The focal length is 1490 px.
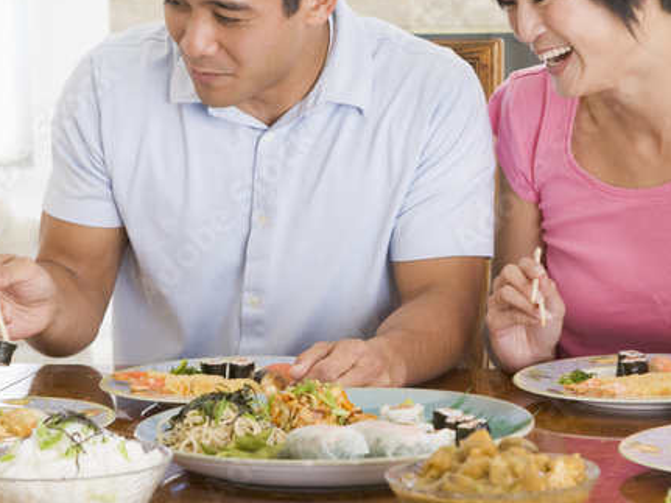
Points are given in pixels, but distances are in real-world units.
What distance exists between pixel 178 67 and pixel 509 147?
1.62ft

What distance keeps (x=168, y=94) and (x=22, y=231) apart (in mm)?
2996

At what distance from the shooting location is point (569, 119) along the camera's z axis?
2.11 meters

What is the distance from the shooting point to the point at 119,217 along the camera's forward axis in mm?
2171

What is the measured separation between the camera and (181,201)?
2.14 metres

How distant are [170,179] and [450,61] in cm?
45

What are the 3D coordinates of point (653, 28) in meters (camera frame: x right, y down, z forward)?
(0.43, -0.30, 1.99)

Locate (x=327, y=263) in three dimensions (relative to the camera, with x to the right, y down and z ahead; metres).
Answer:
(-0.01, 0.02, 2.13)

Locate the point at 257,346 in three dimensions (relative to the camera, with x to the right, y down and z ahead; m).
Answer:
(-0.11, 0.14, 2.15)

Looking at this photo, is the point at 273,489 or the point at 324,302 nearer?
the point at 273,489

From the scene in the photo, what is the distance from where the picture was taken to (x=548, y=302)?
6.08 feet

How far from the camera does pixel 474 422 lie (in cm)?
130

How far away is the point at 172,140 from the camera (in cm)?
214

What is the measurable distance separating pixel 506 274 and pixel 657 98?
1.34ft

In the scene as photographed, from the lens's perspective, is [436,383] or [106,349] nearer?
[436,383]

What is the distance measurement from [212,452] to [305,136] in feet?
2.90

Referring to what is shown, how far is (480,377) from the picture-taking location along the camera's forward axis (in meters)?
1.83

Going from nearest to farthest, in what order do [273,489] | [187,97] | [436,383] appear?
[273,489] → [436,383] → [187,97]

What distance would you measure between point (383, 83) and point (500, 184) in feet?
0.81

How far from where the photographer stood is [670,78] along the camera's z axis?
2019mm

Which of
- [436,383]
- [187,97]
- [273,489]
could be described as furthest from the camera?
[187,97]

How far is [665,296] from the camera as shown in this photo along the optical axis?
6.67 feet

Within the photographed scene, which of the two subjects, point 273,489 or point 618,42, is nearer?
point 273,489
